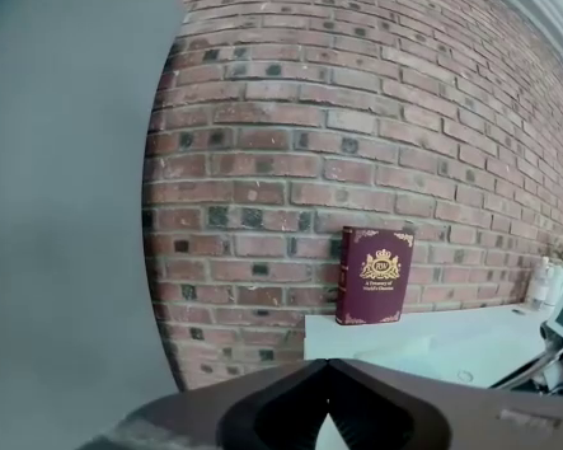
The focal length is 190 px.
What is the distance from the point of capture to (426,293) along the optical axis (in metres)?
0.401

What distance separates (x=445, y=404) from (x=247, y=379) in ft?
0.256

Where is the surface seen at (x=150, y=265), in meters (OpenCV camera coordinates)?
(-0.332, 0.088, 0.446)

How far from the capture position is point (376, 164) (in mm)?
402

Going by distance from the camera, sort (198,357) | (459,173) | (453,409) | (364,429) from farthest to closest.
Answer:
(198,357)
(459,173)
(364,429)
(453,409)

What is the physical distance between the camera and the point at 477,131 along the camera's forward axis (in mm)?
371

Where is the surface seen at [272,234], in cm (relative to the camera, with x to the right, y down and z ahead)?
(-2.0, 2.1, 42.4)

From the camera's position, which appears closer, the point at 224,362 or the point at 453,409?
the point at 453,409

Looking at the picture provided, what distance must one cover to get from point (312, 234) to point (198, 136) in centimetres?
33.9

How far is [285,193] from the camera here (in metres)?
0.420

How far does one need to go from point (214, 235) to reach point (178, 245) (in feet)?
0.311

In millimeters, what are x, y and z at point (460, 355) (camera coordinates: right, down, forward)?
(329, 235, 206)

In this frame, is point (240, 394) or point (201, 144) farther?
point (201, 144)

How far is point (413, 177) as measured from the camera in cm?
39.4

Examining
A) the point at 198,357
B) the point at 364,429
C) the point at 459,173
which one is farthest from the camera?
the point at 198,357

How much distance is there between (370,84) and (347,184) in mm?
263

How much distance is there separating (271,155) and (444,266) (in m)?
0.523

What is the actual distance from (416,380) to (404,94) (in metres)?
0.575

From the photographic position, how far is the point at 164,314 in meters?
0.450

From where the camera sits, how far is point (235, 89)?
416 millimetres

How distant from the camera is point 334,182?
1.349 ft

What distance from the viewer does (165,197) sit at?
43.7 centimetres

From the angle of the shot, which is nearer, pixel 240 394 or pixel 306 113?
pixel 240 394
